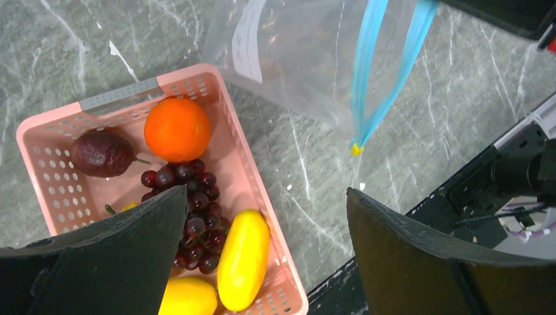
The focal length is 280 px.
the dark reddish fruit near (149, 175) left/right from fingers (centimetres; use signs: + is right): -13.8
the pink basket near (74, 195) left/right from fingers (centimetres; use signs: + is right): -22.6
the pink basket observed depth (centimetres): 31.9
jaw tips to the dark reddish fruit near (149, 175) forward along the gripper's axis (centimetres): 10.3
